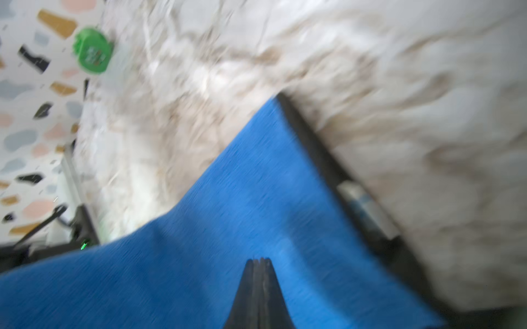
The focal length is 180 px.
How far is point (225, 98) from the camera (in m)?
0.166
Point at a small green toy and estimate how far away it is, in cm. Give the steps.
Location: (92, 47)
Edge pixels: (84, 69), (98, 31)
Apparent size = √((98 - 84)² + (69 - 31)²) = 40 px
Actual size ≈ 6.4 cm
Depth = focal length · actual size / apparent size = 180 · 6.4 / 40 = 28.8 cm
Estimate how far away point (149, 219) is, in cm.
22.7
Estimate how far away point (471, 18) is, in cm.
8.3
